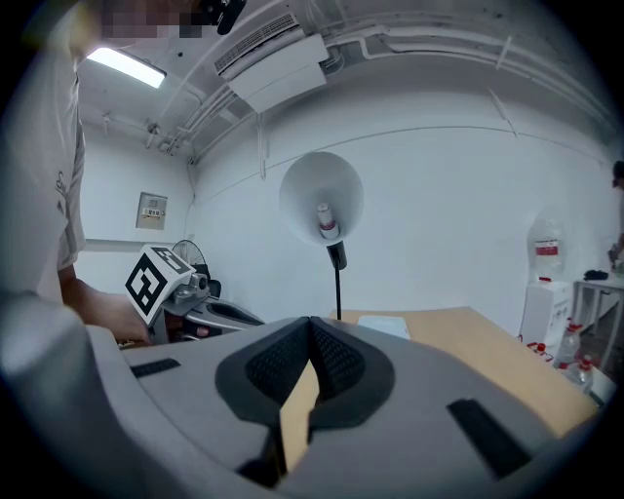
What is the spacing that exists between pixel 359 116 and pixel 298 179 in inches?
55.59

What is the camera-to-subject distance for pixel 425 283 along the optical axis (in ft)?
2.78

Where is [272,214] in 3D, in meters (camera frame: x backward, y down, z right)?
(-1.382, -0.308, -0.394)

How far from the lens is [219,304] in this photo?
0.18 meters

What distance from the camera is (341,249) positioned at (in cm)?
36.7

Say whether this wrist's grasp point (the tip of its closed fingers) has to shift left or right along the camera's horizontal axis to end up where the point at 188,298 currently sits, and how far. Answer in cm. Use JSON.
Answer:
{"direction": "left", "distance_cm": 14.5}

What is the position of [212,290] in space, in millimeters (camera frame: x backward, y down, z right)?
(-1159, 406, -921)

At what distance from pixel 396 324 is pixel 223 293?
1903mm

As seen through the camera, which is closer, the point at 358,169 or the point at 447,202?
the point at 447,202

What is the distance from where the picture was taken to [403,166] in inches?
36.27

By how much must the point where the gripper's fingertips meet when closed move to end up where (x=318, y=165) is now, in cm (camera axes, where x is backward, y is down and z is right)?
(-13.7, -19.9, 1.6)

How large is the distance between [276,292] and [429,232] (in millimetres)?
1352

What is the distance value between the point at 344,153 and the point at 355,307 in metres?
1.25

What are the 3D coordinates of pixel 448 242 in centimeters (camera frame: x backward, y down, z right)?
(-78.7, -3.0, 92.1)

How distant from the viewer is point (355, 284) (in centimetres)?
105.0

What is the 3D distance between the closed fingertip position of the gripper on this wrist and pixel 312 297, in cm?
113.9

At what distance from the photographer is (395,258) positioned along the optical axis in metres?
0.94

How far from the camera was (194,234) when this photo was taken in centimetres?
208.5

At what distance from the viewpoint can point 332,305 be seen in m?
1.11

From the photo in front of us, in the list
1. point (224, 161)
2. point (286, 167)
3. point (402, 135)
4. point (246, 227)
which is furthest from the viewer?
point (224, 161)

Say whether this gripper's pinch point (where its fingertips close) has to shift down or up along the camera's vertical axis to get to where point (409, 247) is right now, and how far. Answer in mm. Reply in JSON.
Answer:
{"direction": "up", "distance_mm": 49}

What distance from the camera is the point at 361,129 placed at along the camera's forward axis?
41.36 inches

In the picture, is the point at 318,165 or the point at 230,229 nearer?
the point at 318,165

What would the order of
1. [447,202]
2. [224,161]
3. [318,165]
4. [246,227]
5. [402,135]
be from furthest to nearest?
[224,161], [246,227], [402,135], [447,202], [318,165]

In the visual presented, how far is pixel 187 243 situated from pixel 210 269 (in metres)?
0.52

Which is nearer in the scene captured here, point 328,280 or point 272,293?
point 328,280

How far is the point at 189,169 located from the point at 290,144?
223.5 centimetres
